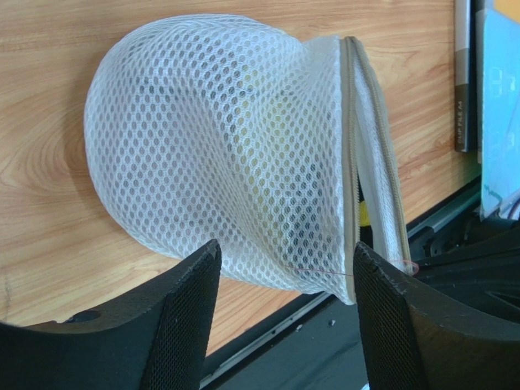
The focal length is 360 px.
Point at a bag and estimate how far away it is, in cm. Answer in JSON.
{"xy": [237, 125], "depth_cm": 16.6}
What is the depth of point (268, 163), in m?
0.167
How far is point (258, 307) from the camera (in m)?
0.302
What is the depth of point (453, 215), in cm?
47.9
